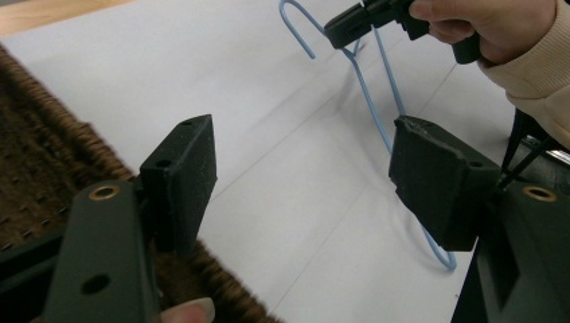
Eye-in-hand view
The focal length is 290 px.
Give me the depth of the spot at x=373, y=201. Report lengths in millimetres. around 272 mm
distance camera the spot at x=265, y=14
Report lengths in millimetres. around 439 mm
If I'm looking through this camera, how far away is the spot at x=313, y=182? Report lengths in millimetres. around 271 mm
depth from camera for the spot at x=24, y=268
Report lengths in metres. around 0.063 m
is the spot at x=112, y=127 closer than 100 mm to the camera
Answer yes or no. no
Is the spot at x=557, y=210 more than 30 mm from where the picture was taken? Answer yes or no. yes
